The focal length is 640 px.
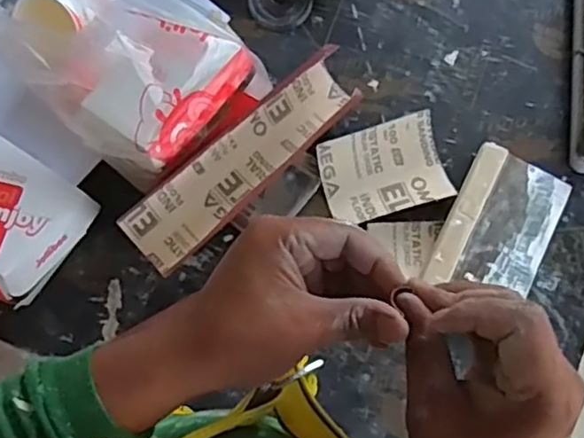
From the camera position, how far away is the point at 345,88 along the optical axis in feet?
2.60

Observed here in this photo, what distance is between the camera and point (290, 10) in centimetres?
81.5

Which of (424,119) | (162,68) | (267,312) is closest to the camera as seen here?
(267,312)

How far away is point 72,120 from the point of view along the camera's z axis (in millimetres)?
692

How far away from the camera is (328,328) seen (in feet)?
1.12

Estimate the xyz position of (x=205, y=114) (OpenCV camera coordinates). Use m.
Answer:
(-0.093, -0.108, 0.675)

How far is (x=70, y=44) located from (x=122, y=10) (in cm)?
6.9

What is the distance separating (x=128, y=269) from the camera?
0.73 meters

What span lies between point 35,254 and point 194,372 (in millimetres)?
382

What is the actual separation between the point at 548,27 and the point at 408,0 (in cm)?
17.8

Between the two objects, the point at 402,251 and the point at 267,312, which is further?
the point at 402,251

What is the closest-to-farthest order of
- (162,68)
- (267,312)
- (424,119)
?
(267,312) < (162,68) < (424,119)

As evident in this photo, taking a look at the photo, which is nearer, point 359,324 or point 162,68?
point 359,324

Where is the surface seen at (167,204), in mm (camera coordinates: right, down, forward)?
(-141, -15, 717)

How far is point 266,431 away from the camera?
42.3cm

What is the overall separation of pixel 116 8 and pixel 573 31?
0.55 meters

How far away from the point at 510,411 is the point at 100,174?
565 millimetres

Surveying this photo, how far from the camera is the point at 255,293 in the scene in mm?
341

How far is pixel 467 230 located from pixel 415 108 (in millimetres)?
162

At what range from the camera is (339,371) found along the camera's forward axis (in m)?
0.70

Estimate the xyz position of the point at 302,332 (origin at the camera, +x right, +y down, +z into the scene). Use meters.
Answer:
(0.005, 0.061, 0.335)

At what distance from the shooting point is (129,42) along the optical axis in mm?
658
